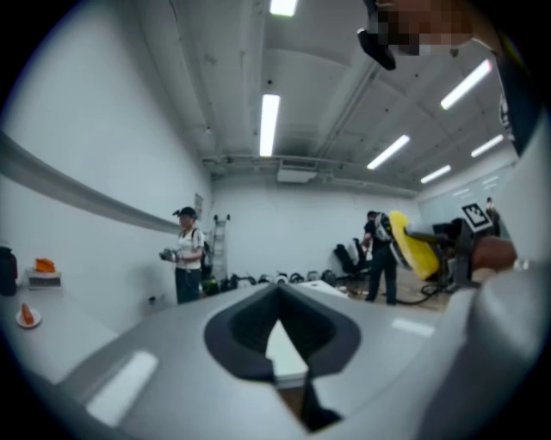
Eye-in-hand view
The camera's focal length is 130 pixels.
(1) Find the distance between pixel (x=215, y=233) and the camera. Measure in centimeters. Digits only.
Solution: 314.8
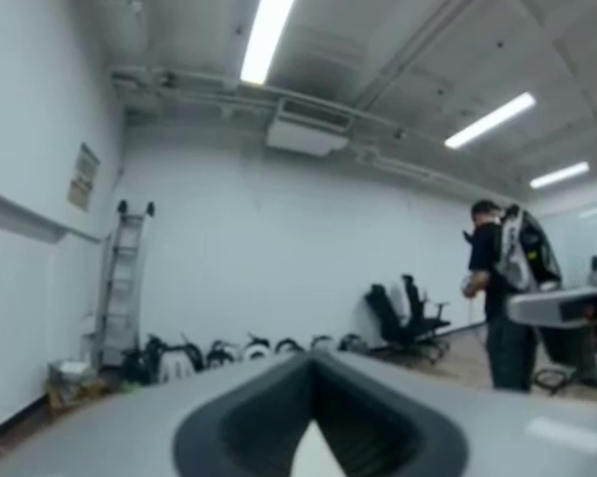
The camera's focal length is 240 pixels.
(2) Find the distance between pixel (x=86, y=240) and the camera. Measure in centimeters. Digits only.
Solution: 207.0
